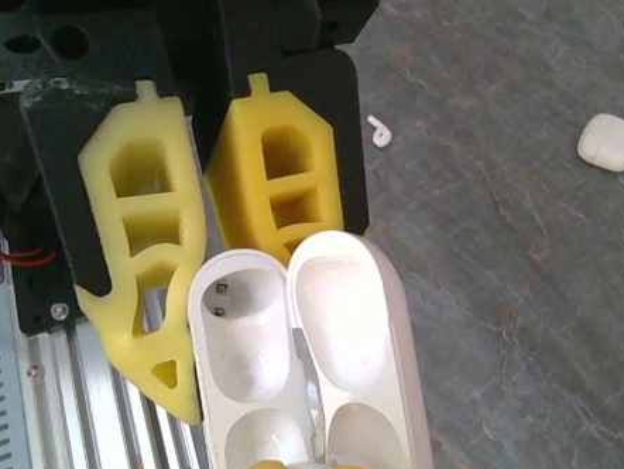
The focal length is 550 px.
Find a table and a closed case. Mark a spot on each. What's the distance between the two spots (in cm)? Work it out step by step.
Table: at (596, 379), depth ≈ 39.1 cm
Closed case: at (610, 143), depth ≈ 43.6 cm
Gap in the image plane ≈ 18.4 cm
Depth gap = 43.6 − 39.1 = 4.5 cm
Straight-line distance = √(gap in the image plane² + depth gap²) = √(18.4² + 4.5²) = 18.9 cm
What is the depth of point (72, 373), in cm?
42.3
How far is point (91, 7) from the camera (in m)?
0.094
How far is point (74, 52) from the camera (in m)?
0.094
